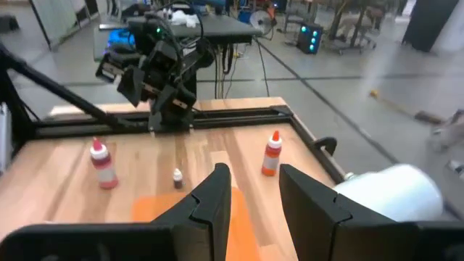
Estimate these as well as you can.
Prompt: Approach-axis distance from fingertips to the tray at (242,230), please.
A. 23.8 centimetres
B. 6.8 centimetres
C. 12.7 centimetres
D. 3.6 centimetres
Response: A

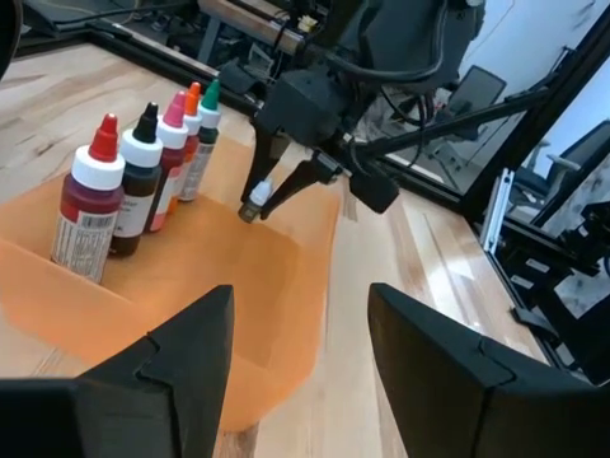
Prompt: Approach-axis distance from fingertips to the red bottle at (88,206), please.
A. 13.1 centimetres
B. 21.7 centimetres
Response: A

